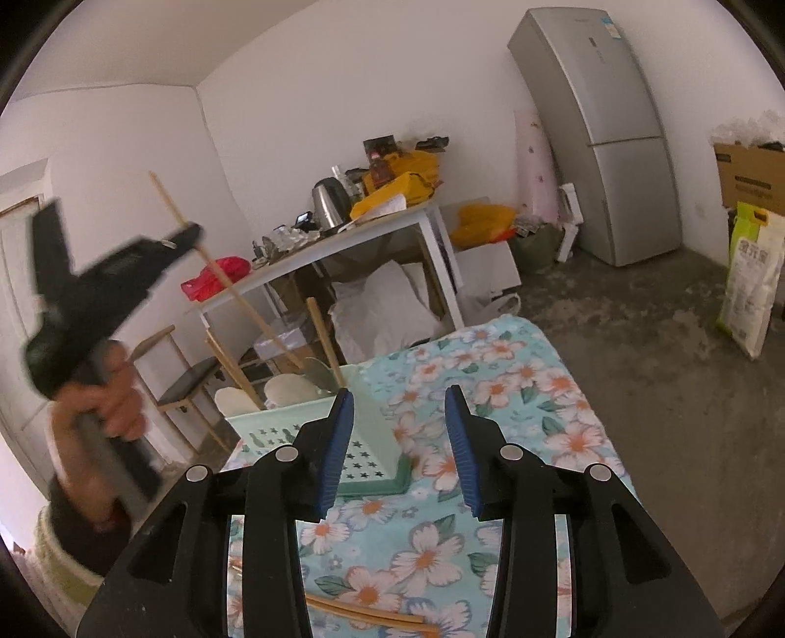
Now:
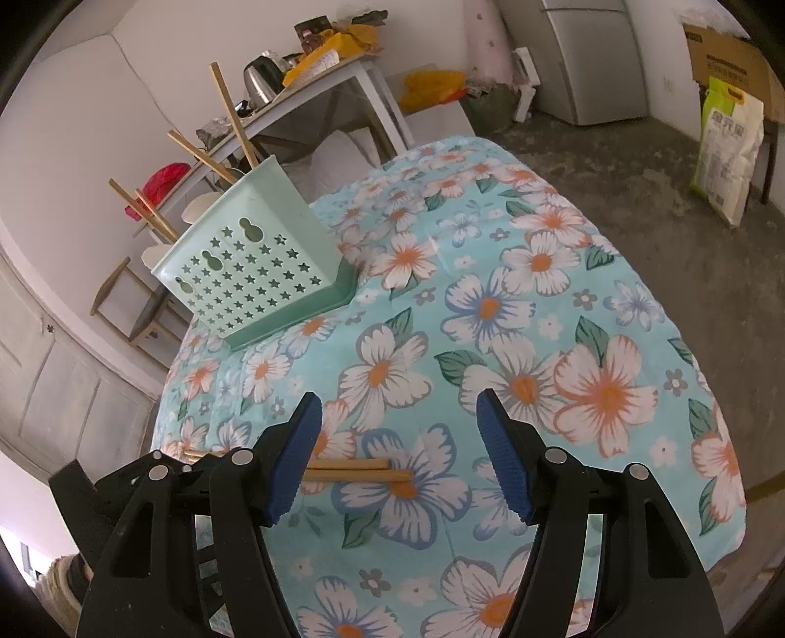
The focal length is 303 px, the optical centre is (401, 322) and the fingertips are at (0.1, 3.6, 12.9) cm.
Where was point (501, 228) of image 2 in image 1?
[535, 448]
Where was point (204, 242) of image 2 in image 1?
[287, 423]
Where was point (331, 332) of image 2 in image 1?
[389, 519]
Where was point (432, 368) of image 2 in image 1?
[464, 562]
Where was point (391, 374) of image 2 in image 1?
[434, 562]
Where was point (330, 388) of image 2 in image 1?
[384, 562]
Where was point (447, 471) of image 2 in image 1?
[464, 627]
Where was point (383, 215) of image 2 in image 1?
[438, 409]
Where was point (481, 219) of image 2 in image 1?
[520, 434]
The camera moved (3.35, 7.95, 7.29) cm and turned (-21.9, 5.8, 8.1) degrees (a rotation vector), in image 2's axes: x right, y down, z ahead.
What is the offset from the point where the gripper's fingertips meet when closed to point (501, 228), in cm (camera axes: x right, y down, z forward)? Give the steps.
Same point in image 1: (535, 448)
Lens distortion: too large to triangulate
Depth ≈ 24.3 cm
Right of the camera ≈ 8.6 cm
Down from the camera ≈ -8.1 cm
From the fingertips = (right, down, depth) − fingertips = (8.6, -8.1, 24.3) − (0.1, 3.6, 12.9) = (8.5, -11.7, 11.4) cm
Between the fingers? no
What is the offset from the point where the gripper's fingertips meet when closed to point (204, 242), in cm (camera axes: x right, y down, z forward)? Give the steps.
Same point in image 1: (287, 423)
Lens distortion: too large to triangulate
Depth ≈ 21.4 cm
Right of the camera ≈ -16.9 cm
Down from the camera ≈ -7.0 cm
From the fingertips = (right, down, depth) − fingertips = (-16.9, -7.0, 21.4) − (0.1, 3.6, 12.9) = (-17.0, -10.6, 8.5) cm
Between the fingers? no
